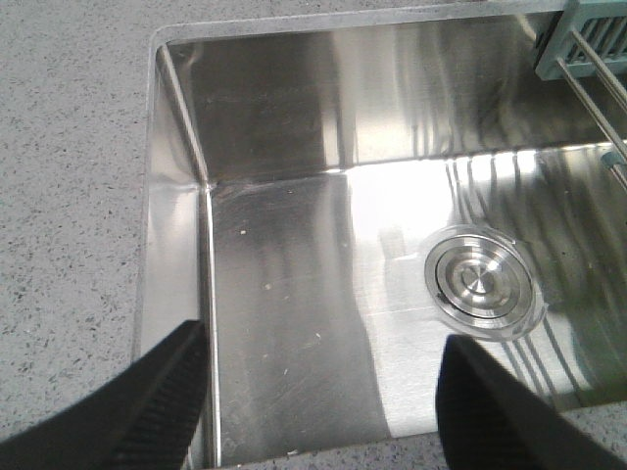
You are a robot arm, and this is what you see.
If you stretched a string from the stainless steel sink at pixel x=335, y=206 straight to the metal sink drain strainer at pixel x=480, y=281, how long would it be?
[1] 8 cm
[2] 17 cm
2
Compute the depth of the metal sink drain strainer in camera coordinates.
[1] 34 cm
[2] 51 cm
2
